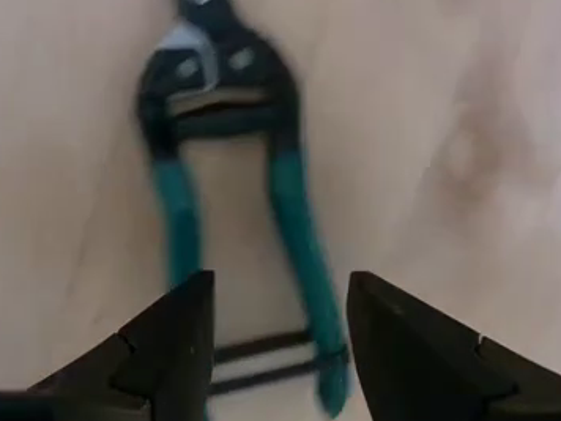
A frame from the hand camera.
Depth aside, aligning with the shears at (287, 196) needs a move of 7 mm right and 3 mm up.
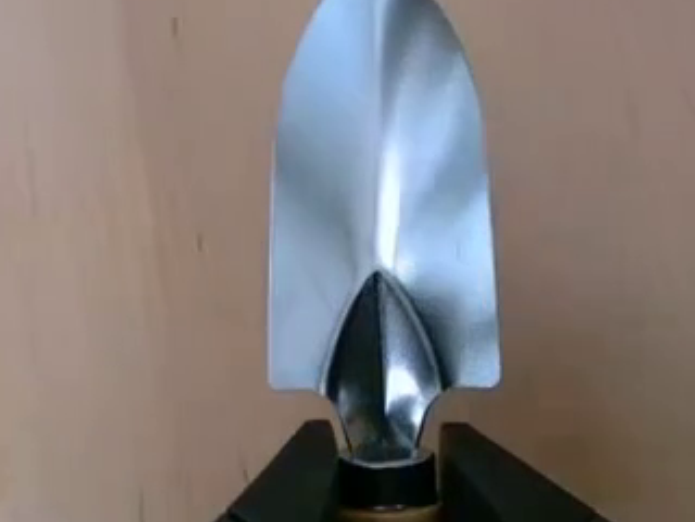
Depth aside, aligning with the silver trowel at (378, 209) needs a move of 3 mm left and 38 mm up.
